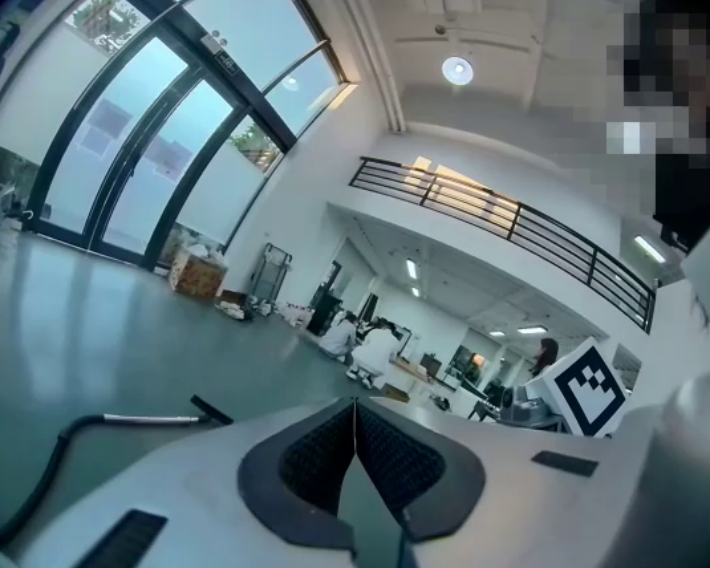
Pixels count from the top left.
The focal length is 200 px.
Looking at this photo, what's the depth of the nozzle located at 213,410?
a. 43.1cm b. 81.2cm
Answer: b
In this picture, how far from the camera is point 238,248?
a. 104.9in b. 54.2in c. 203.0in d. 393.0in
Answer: a
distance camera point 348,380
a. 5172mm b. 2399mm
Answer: b
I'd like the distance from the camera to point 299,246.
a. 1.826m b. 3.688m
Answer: b
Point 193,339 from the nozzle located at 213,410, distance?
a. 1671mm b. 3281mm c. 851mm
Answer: c
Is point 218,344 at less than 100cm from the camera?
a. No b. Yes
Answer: a
